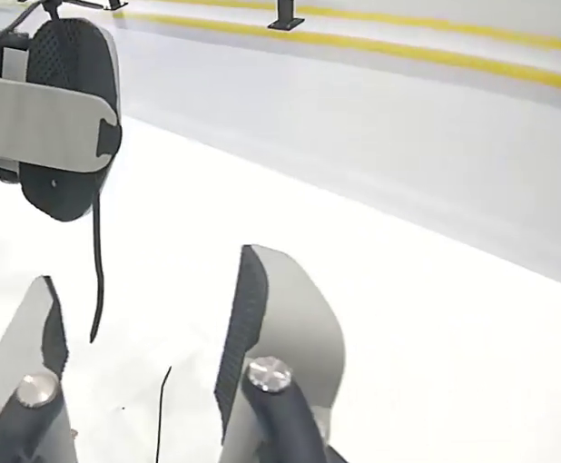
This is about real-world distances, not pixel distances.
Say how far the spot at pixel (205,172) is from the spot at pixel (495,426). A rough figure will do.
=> 37 cm
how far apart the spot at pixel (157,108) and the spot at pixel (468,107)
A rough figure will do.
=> 94 cm
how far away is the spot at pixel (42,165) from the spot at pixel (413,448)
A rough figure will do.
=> 30 cm
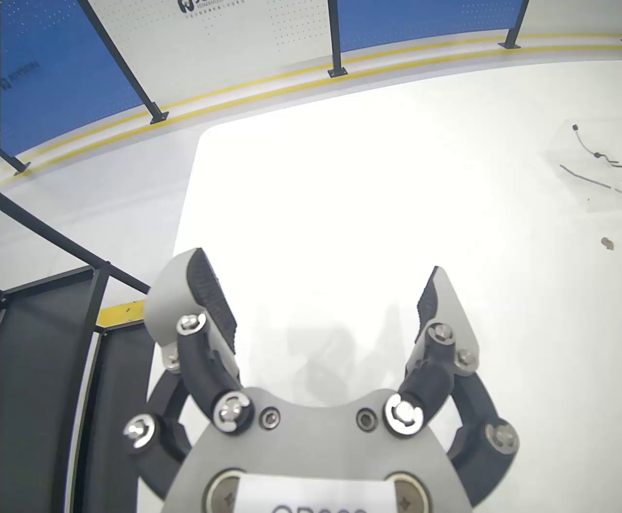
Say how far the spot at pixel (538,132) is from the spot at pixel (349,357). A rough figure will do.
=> 36 cm
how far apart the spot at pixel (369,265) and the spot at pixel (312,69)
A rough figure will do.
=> 175 cm
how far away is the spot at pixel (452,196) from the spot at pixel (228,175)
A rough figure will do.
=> 27 cm
